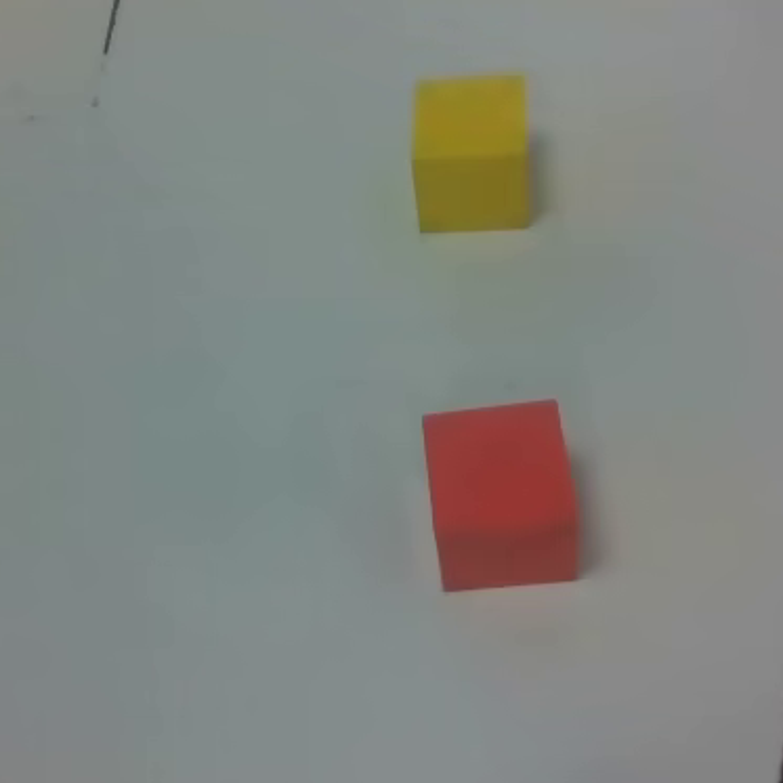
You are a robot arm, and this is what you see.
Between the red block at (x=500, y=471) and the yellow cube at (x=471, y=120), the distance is 0.146 m.
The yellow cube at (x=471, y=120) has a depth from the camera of 0.453 m.
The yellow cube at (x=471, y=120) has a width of 0.039 m.
